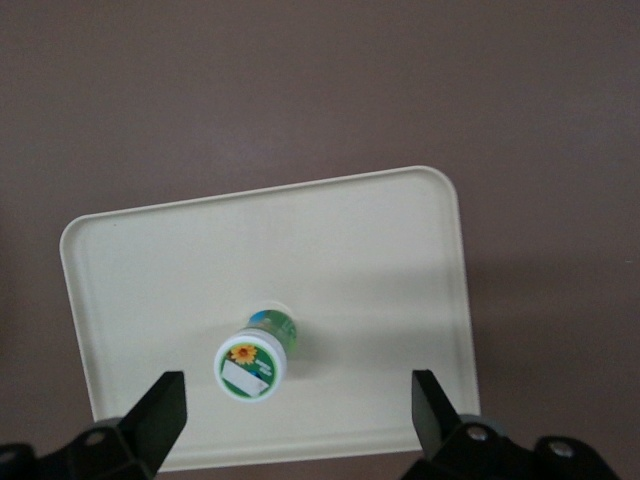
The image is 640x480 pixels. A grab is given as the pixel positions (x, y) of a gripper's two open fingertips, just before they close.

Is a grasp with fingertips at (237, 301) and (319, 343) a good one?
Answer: No

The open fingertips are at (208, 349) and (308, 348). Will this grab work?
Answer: Yes

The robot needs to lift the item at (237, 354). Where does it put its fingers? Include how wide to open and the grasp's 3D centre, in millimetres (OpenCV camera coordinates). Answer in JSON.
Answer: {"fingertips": [[219, 329], [296, 378]], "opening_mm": 73, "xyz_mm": [-54, 92, 311]}

